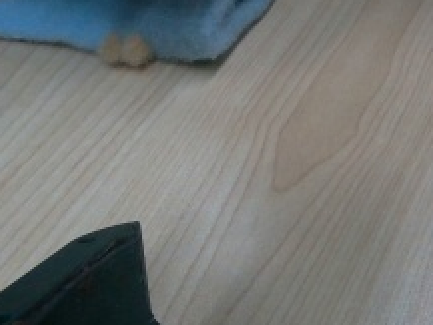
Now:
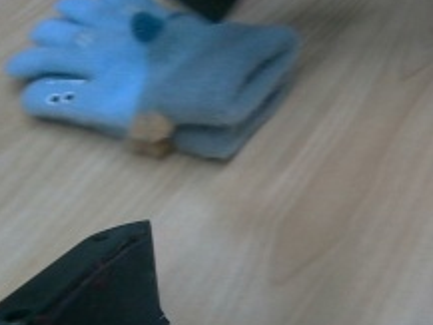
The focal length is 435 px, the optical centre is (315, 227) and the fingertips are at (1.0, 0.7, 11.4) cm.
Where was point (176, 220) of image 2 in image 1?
[160, 131]
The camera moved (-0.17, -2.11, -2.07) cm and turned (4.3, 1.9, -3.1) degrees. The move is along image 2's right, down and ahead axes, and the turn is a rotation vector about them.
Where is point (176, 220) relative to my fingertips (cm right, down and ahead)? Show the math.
In image 1: (160, 131)
Lens distortion: small
Without the rotation = (160, 131) rotated by (-4.3, -1.9, 3.1) degrees = (150, 155)
Shift in y = 155 - 220 = -65 px
Pixels from centre = 155 - 227 = -72 px
Depth = (focal length * move down - pixels from centre * move ahead) / shift = (435 * (-2.11) - (-72) * (-2.07)) / (-65) = (-917.85 - 149.04) / (-65) = -1066.89 / (-65) = 16.4 cm
Right of the camera = (x - centre x) * depth / focal length = (176 - 315) * 16.4 / 435 = -5.2 cm
Down from the camera = (y - centre y) * depth / focal length = (220 - 227) * 16.4 / 435 = -0.3 cm
Offset = (right, down, depth) - fingertips = (-5.2, -0.3, 16.4) - (1.0, 0.7, 11.4) = (-6.2, -1.0, 5.0) cm
Between the fingers? no
